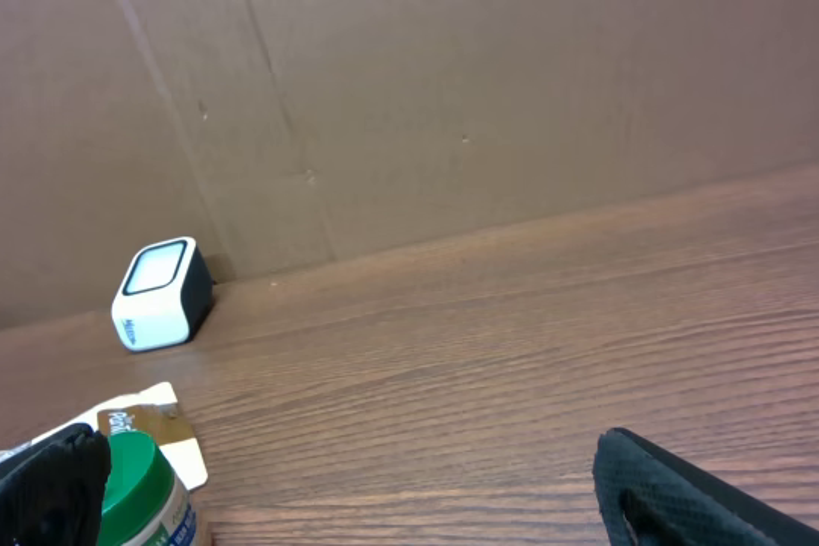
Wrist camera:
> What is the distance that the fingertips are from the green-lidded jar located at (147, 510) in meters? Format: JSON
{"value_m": 0.21}
